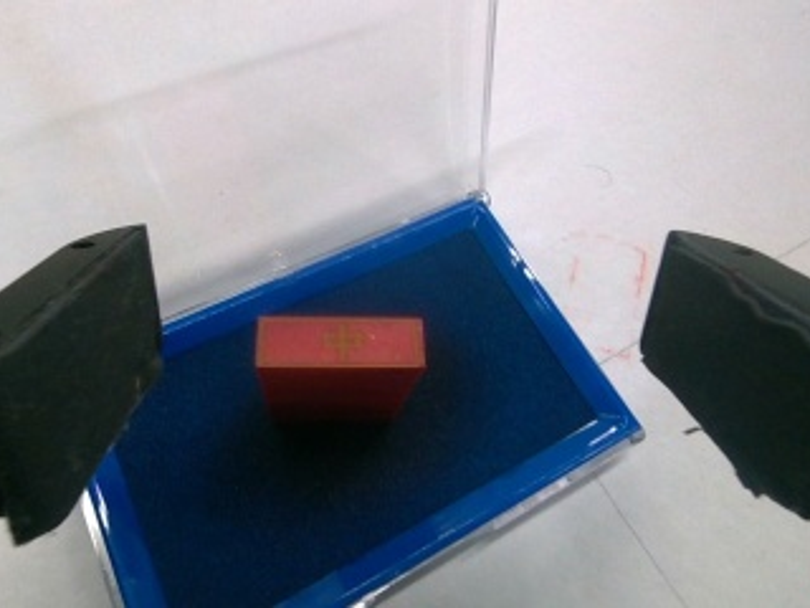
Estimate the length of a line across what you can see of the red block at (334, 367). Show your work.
Actual size ≈ 3.2 cm
Edge pixels: (256, 367), (426, 367)
Size in the image = 426 - 256 = 170 px
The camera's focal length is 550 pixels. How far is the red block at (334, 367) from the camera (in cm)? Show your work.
Distance from the camera = focal length * actual size / size in the image = 550 * 3.2 / 170 = 10.4 cm
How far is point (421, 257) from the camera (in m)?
0.163
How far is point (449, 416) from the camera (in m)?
0.143
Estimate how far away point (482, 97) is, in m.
0.214
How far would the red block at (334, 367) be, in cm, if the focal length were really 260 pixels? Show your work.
Distance from the camera = focal length * actual size / size in the image = 260 * 3.2 / 170 = 4.9 cm
